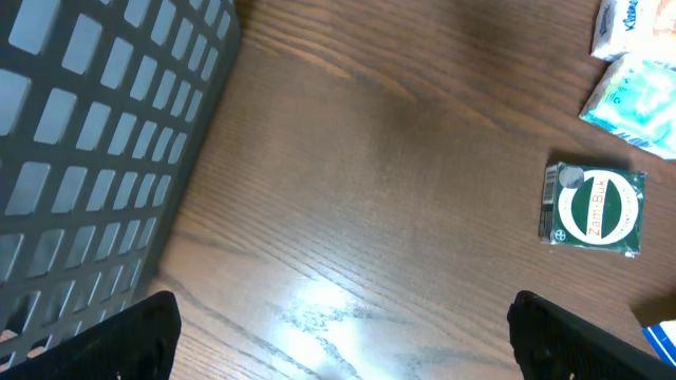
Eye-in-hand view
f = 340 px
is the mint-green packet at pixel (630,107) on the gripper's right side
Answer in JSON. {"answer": true}
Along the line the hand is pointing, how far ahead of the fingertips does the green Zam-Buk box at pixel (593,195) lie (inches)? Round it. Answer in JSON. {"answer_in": 6}
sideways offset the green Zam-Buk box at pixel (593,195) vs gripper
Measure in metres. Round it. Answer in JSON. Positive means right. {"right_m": 0.19}
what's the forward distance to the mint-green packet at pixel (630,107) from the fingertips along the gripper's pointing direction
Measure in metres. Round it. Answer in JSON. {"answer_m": 0.18}
